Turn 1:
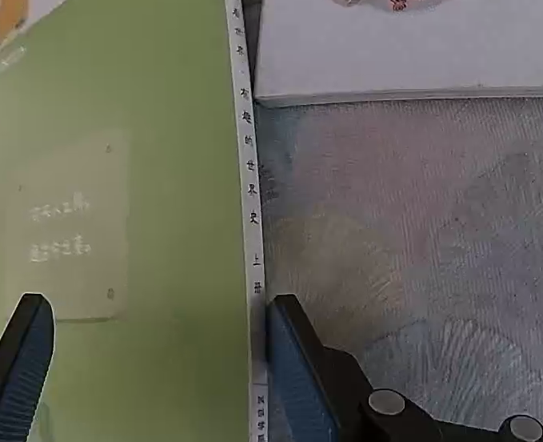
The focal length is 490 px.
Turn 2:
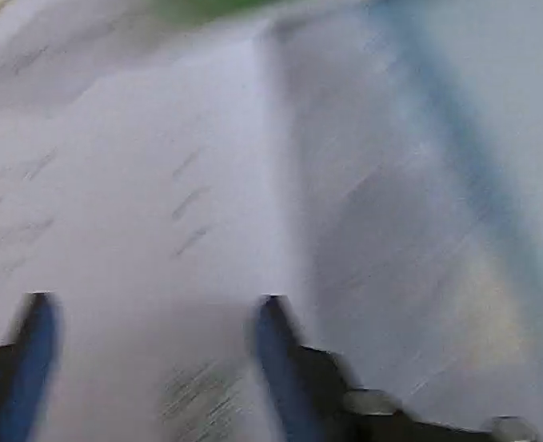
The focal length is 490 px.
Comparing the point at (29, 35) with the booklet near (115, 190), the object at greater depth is the point at (29, 35).
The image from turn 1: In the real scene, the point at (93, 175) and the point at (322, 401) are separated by 12 cm, point to point.
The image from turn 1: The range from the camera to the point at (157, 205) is 15 cm.
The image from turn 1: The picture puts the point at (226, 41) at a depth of 14 cm.
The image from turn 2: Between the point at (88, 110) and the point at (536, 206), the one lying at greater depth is the point at (88, 110).
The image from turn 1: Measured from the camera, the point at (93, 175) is 16 cm away.
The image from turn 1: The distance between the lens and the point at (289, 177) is 14 cm.
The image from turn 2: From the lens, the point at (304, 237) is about 15 cm away.
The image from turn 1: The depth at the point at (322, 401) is 8 cm.
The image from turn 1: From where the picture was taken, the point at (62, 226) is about 17 cm away.
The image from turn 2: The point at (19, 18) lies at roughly 21 cm from the camera.
